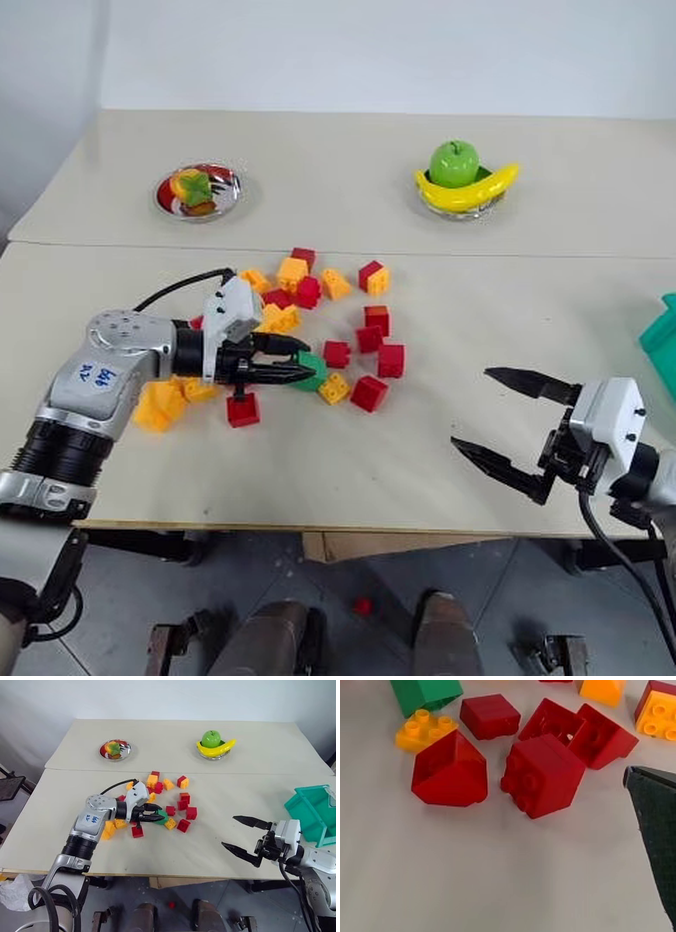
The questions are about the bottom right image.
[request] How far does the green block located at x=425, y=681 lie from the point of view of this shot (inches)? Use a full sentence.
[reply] The green block located at x=425, y=681 sits 10.4 in from the camera.
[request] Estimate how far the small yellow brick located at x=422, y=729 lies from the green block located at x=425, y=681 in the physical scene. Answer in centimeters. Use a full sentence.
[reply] distance from the green block located at x=425, y=681 to the small yellow brick located at x=422, y=729 is roughly 3.0 cm
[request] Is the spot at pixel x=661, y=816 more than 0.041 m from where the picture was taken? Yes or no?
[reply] Yes
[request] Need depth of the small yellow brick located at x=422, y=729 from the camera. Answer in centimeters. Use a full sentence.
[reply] The small yellow brick located at x=422, y=729 sits 26.3 cm from the camera.
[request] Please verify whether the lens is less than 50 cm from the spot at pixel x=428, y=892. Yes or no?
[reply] Yes
